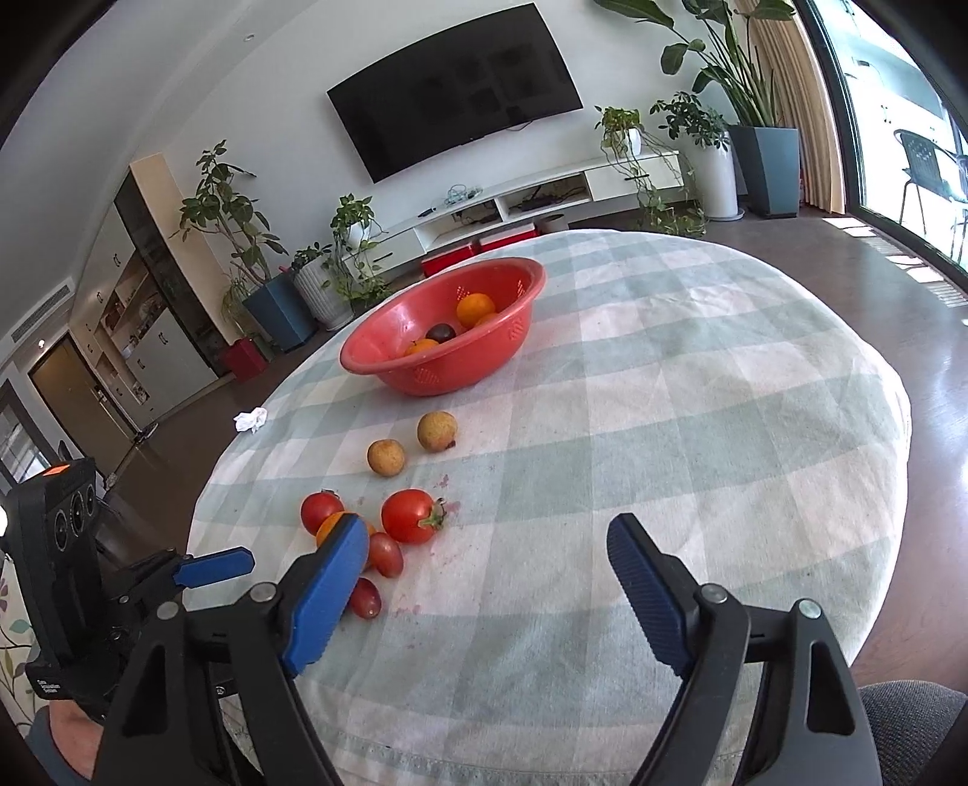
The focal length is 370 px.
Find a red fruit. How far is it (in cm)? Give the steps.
Position in the image: (411, 517)
Opposite edges: (413, 489), (413, 543)
Apparent size = 543 − 489 = 54 px
Real size ≈ 3.0 cm
Distance from the camera = focal length × real size ÷ apparent size = 370 × 3.0 ÷ 54 = 20.6 cm
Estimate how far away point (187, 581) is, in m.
0.162
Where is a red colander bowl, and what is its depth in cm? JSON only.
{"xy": [374, 347], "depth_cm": 35.2}
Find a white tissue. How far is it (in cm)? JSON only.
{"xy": [247, 421], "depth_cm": 41.1}
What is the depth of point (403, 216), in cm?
210.9
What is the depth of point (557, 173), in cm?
158.6
